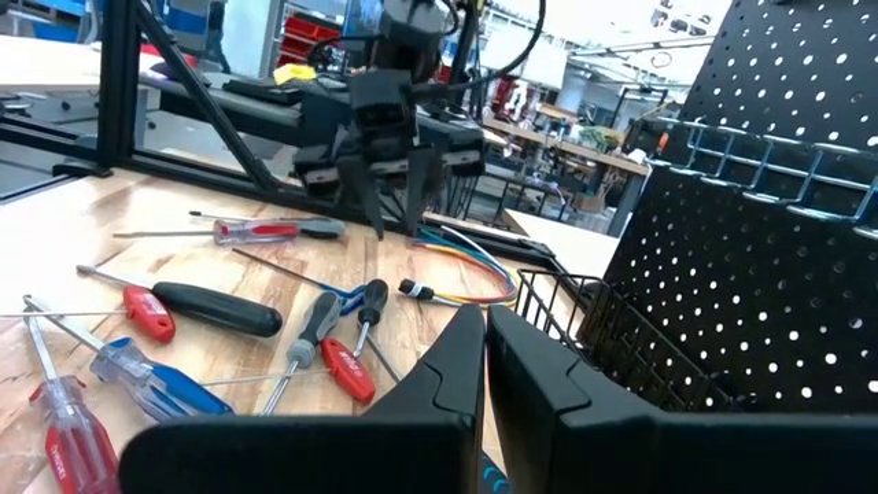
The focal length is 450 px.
Q: Camera-to-teal-handled screwdriver at column 169, row 395 range? Give it in millimeters.
A: Roughly 265 mm.
Q: Quick check: fingertips to the red handle at column 147, row 313, along the approach axis, how far? Give it in millimeters.
A: Approx. 202 mm.
Q: How far does the hand have to reach forward to get level with the ribbed black handle at column 209, row 306? Give it in millimeters.
A: 226 mm more.
Q: Align with the red handle at column 147, row 313: left or right?
A: Should be left.
Q: how much do we shift the wrist sideways to center the fingers on the ribbed black handle at column 209, row 306
Give it in millimeters.
A: Estimate: 205 mm to the left.
Q: How do I reposition the tool tip sideways and up or down so it's aimed at the teal-handled screwdriver at column 169, row 395? Give it in millimeters.
A: Translate 178 mm to the left and 121 mm down.
